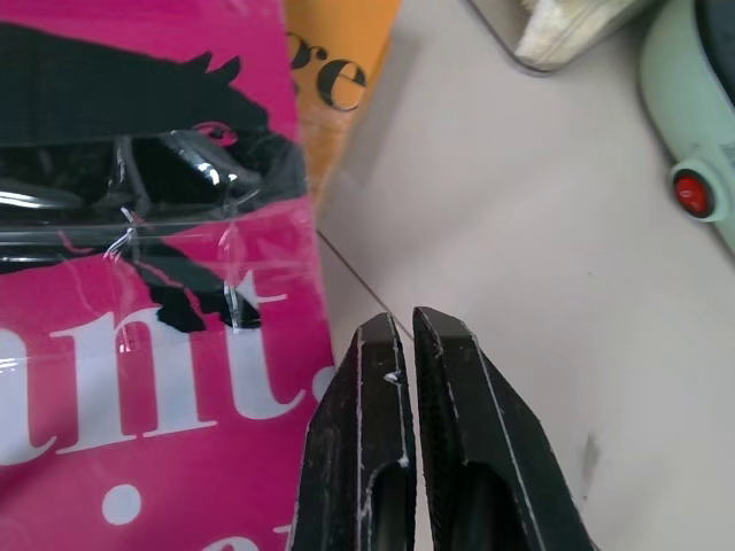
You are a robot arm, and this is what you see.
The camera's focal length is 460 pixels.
Point (118, 148) lies at roughly 10.6 cm from the camera.
The camera's distance to point (210, 443) is greater than its distance to point (500, 398) by 2.9 cm.
From the viewpoint of this photo, point (85, 327) is 10.0 cm away.
Judging by eye, point (408, 436) is 6.3 cm from the camera.
The distance separating point (500, 398) and point (408, 436) is roughly 1.6 cm.
In this image, the depth of point (327, 403) is roughly 7.0 cm.
